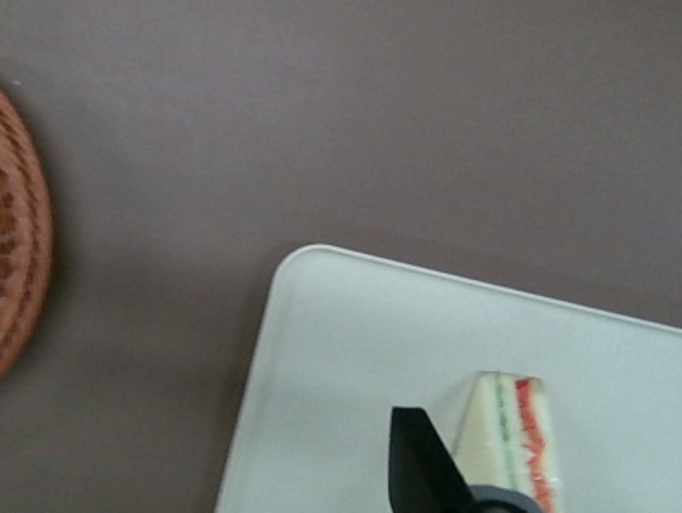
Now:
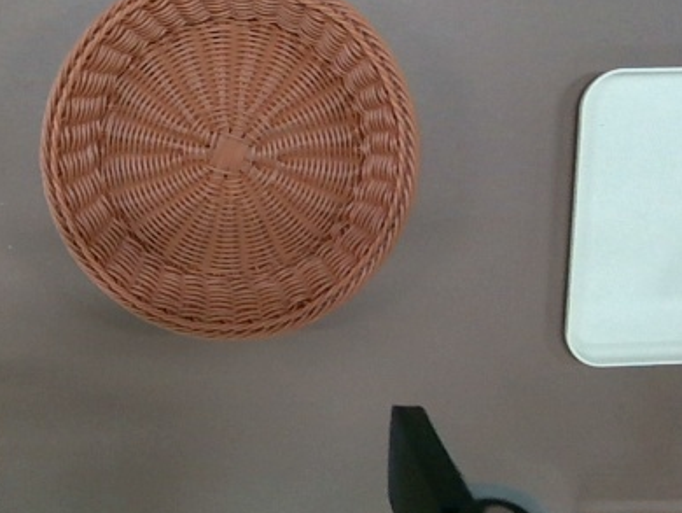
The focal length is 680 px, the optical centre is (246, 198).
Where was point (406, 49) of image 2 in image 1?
[93, 160]
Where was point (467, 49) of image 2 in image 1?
[163, 178]
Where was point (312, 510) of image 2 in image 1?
out of view
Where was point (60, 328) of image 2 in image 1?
out of view
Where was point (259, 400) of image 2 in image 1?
out of view
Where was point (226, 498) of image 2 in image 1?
out of view
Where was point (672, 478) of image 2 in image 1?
out of view
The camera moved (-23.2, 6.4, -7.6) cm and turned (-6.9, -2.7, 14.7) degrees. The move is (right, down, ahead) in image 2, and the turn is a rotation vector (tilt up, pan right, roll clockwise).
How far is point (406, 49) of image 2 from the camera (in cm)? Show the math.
Same point in image 1: (93, 160)
Lens distortion: small
Corrected for the turn = (93, 160) rotated by (6.9, 2.7, -14.7) degrees = (110, 115)
Disparity in x = 110 - 406 = -296 px
Pixels from centre = 110 - 246 = -136 px
Depth = (focal length * move right - pixels from centre * move ahead) / disparity = (680 * (-23.2) - (-136) * (-7.6)) / (-296) = (-15776 - 1033.6) / (-296) = -16809.6 / (-296) = 56.8 cm
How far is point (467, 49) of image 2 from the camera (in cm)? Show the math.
Same point in image 1: (163, 178)
Lens distortion: small
Corrected for the turn = (163, 178) rotated by (6.9, 2.7, -14.7) degrees = (182, 114)
Disparity in x = 182 - 467 = -285 px
Pixels from centre = 182 - 246 = -64 px
Depth = (focal length * move right - pixels from centre * move ahead) / disparity = (680 * (-23.2) - (-64) * (-7.6)) / (-285) = (-15776 - 486.4) / (-285) = -16262.4 / (-285) = 57.1 cm
